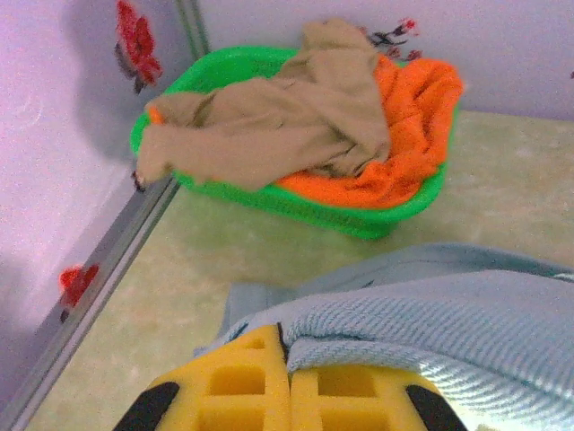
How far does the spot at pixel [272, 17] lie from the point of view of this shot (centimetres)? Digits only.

53.7

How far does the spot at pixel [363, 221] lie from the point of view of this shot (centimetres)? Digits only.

37.9

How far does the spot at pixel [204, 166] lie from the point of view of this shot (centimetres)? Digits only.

34.1

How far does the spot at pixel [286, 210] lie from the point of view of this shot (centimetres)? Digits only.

43.1

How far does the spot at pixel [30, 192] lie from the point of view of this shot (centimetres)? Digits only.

37.5

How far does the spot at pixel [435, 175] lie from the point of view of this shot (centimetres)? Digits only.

34.8

